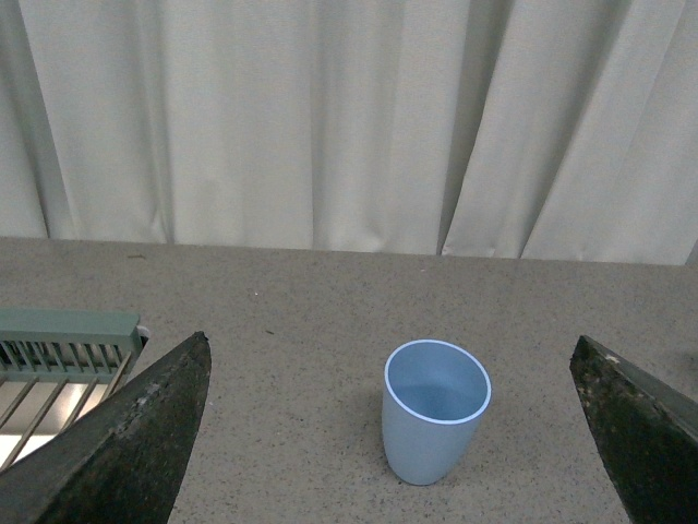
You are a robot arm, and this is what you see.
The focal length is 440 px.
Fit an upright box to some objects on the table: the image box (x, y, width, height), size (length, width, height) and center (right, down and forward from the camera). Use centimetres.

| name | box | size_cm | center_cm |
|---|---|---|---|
| light blue cup | [382, 340, 109, 145] | [7.8, 7.6, 10.4] | [6.3, 12.9, 35.0] |

